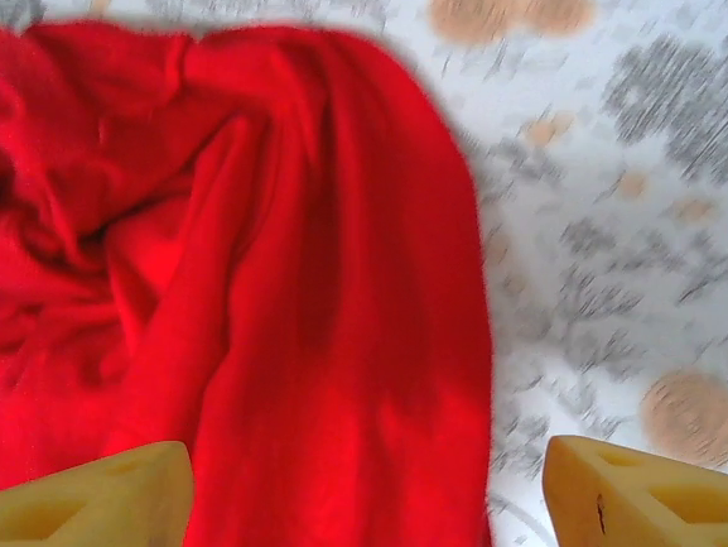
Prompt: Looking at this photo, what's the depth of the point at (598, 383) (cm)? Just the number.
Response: 21.1

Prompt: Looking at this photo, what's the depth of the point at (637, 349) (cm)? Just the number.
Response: 21.2

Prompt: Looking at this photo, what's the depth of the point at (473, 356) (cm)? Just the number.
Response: 19.7

